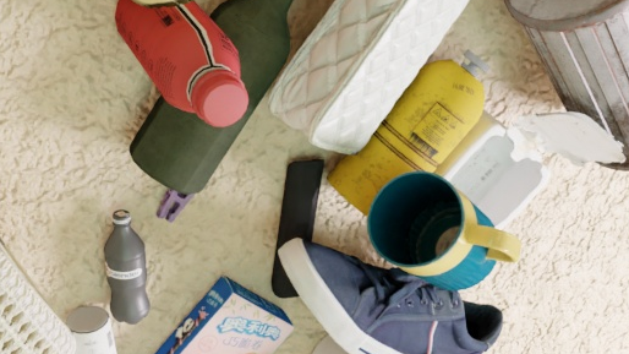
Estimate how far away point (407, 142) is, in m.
0.951
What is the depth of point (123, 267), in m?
0.965
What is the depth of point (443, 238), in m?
0.907
